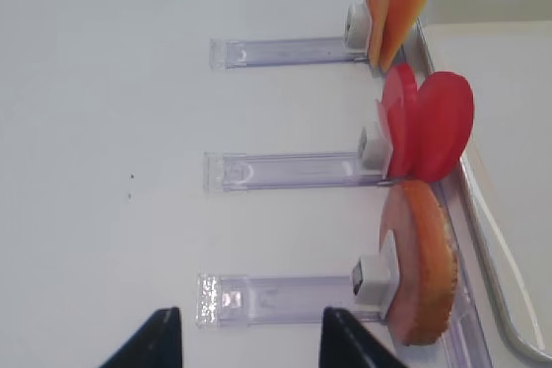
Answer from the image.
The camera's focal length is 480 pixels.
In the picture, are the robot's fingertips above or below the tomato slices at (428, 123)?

below

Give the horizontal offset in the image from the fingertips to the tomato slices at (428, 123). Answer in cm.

right 13 centimetres

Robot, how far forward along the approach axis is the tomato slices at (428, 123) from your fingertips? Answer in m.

0.24 metres

